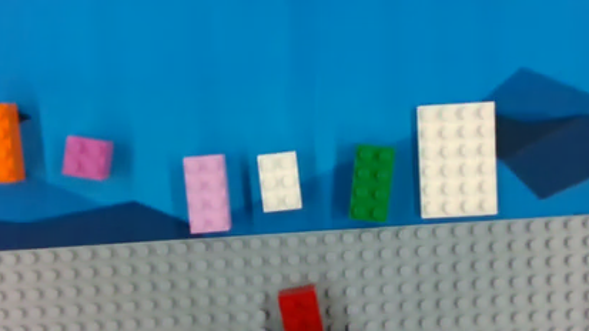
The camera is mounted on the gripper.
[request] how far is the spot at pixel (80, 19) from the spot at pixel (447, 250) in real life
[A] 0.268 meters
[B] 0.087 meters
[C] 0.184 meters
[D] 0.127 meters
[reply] C
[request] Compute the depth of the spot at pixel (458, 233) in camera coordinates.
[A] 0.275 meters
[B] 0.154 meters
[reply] A
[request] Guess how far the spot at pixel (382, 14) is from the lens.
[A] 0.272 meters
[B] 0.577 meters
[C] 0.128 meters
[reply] A
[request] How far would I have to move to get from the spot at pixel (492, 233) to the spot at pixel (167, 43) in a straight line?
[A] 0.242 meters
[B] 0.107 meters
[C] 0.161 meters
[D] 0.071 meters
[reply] C
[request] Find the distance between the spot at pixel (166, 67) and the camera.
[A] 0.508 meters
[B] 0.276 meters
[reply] B
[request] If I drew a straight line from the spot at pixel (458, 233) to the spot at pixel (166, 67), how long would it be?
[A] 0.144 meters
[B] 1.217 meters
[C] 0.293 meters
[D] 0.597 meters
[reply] A
